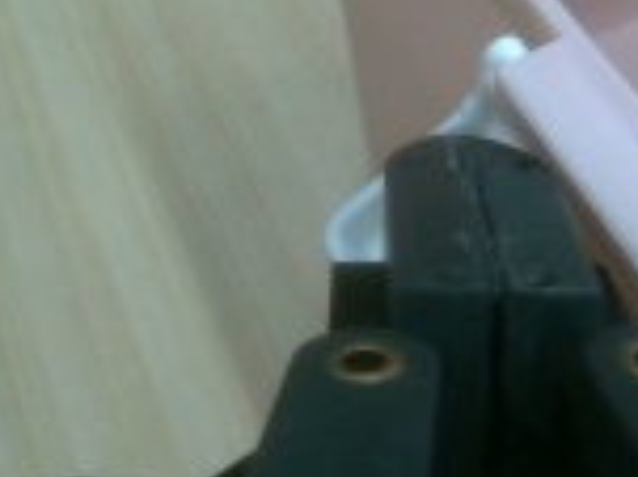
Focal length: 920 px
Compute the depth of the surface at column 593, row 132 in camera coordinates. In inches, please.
Around 3.5 in.

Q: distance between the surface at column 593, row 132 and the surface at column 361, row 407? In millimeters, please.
Around 40 mm.

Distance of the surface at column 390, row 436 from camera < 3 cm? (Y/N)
N.

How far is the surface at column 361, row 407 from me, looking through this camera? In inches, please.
Around 2.6 in.

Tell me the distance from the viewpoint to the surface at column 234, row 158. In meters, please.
Around 0.249 m.

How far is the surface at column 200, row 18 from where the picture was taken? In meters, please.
Around 0.277 m.

